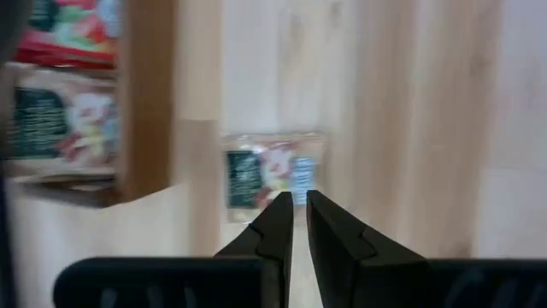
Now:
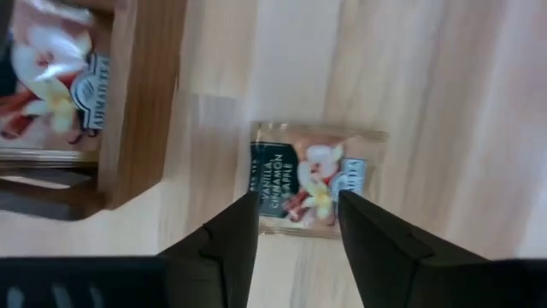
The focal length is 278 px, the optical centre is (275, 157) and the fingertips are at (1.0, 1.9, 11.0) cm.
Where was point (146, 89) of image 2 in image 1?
[146, 120]
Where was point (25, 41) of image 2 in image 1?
[72, 103]
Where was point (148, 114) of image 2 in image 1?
[150, 137]
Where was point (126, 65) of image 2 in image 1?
[128, 106]
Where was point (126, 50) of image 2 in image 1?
[127, 97]
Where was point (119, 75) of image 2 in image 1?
[125, 113]
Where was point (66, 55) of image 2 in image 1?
[97, 108]
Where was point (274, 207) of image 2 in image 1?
[247, 201]
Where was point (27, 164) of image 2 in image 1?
[79, 178]
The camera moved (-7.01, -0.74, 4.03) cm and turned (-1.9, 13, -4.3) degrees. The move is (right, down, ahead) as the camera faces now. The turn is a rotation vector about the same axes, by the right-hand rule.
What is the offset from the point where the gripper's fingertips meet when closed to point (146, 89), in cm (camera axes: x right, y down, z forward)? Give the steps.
In image 1: (146, 120)
Lens distortion: small
Corrected for the turn = (146, 120) rotated by (1.9, -13, 4.3) degrees = (62, 91)
Shift in x = 62 - 146 = -84 px
Pixels from centre = 62 - 275 = -213 px
Depth = (focal length * move right - pixels from centre * move ahead) / shift = (278 * (-7.01) - (-213) * 4.03) / (-84) = (-1948.78 - (-858.39)) / (-84) = -1090.39 / (-84) = 13.0 cm
Right of the camera = (x - centre x) * depth / focal length = (146 - 275) * 13.0 / 278 = -6.0 cm
Down from the camera = (y - centre y) * depth / focal length = (89 - 157) * 13.0 / 278 = -3.2 cm
Offset = (right, down, depth) - fingertips = (-6.0, -3.2, 13.0) - (1.0, 1.9, 11.0) = (-7.0, -5.1, 2.0) cm
Would the fingertips close on that exact spot? no
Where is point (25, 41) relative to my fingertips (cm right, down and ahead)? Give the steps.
In image 1: (72, 103)
Lens distortion: small
Corrected for the turn = (72, 103) rotated by (1.9, -13, 4.3) degrees = (-42, 58)
Shift in x = -42 - 25 = -67 px
Pixels from centre = -42 - 275 = -317 px
Depth = (focal length * move right - pixels from centre * move ahead) / shift = (278 * (-7.01) - (-317) * 4.03) / (-67) = (-1948.78 - (-1277.51)) / (-67) = -671.27 / (-67) = 10.0 cm
Right of the camera = (x - centre x) * depth / focal length = (25 - 275) * 10.0 / 278 = -9.0 cm
Down from the camera = (y - centre y) * depth / focal length = (41 - 157) * 10.0 / 278 = -4.2 cm
Offset = (right, down, depth) - fingertips = (-9.0, -4.2, 10.0) - (1.0, 1.9, 11.0) = (-10.0, -6.1, -1.0) cm
Would the fingertips close on that exact spot? no
